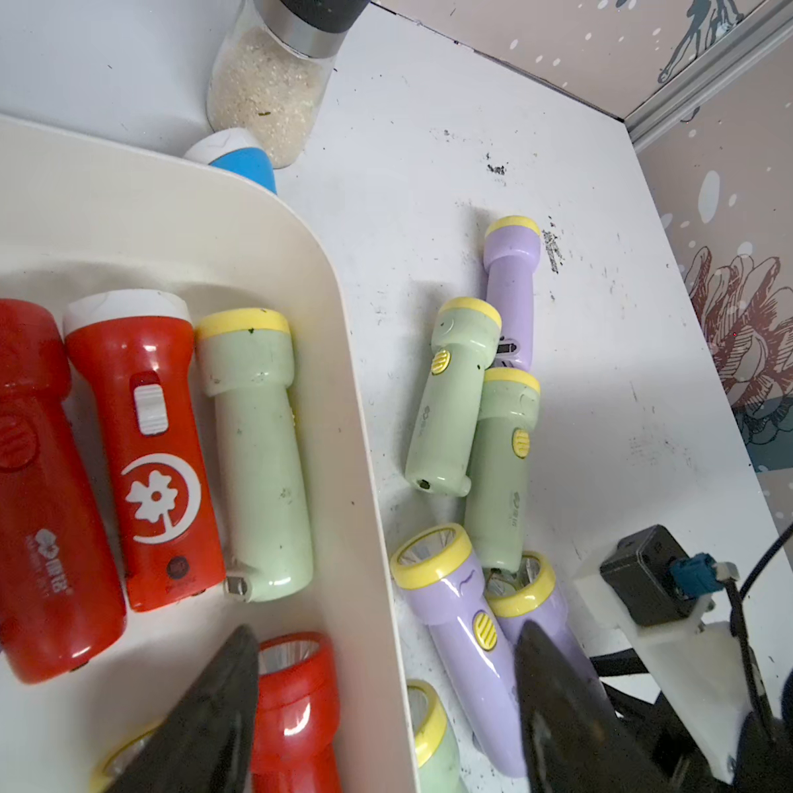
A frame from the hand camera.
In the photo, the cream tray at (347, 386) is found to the left of the gripper.
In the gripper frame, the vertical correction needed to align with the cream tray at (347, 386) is 0.4 cm up.
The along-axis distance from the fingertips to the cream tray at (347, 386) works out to 10.5 cm.
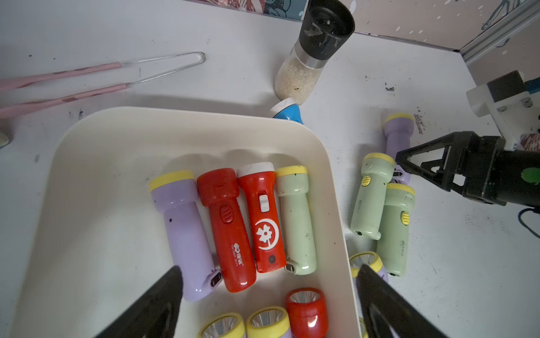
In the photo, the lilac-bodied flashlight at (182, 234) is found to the left of the gripper.
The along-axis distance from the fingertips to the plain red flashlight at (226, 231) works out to 8.7 cm.
